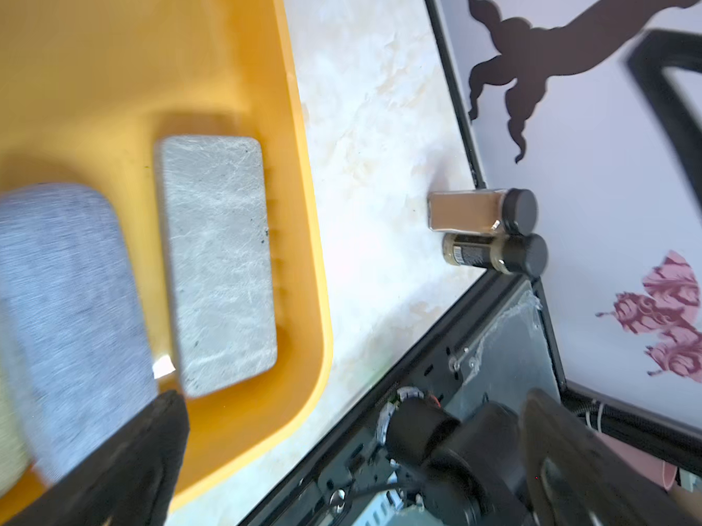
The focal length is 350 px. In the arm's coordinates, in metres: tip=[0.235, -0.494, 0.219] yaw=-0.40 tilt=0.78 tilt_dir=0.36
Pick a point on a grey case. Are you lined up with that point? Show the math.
Grey case: pixel (208, 168)
Where the gripper would land if it went straight down: (196, 307)
Offset right in the image ≈ 0.006 m
Offset up in the image ≈ 0.088 m
Image right, in the arm's axes = (cos(yaw), sin(yaw)) = (cos(-0.40), sin(-0.40)) = (0.921, -0.389)
Image up, in the arm's axes = (-sin(yaw), cos(yaw)) = (0.389, 0.921)
Move = offset right × image right + offset up × image up = 0.006 × (0.921, -0.389) + 0.088 × (0.389, 0.921) = (0.040, 0.079) m
New position = tip + move = (0.235, -0.494) + (0.040, 0.079) = (0.275, -0.415) m
Distance to move = √(0.040² + 0.079²) = 0.089 m
Lined up (within 0.02 m)? 0.089 ≥ 0.02, so no
